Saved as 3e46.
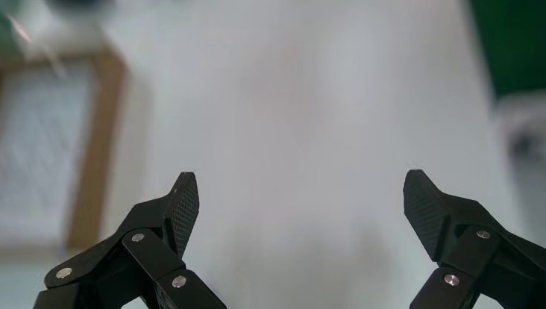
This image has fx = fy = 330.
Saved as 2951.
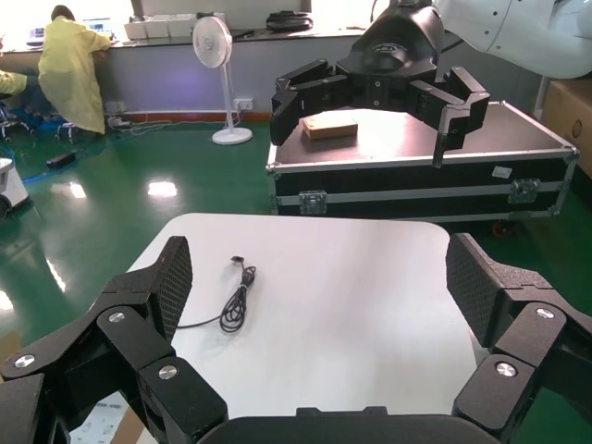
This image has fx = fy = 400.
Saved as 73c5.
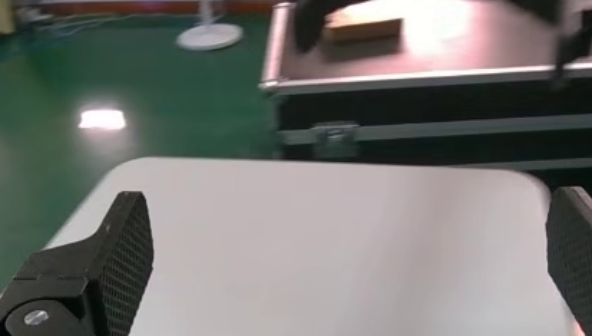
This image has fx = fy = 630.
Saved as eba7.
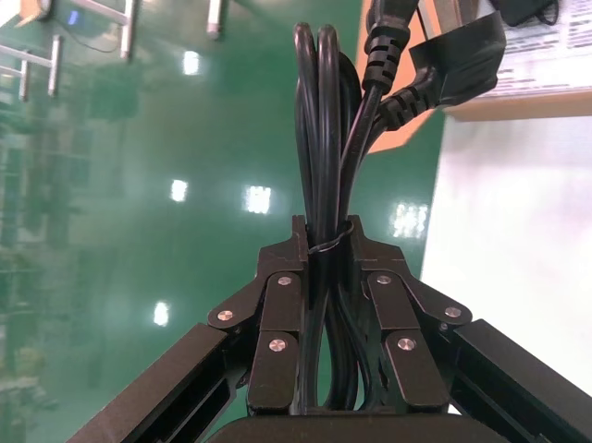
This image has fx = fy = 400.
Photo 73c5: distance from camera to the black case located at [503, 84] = 174.0 cm
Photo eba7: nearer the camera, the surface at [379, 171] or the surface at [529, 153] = the surface at [529, 153]
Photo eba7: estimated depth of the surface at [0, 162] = 305.9 cm
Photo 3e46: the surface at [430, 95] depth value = 53.8 cm
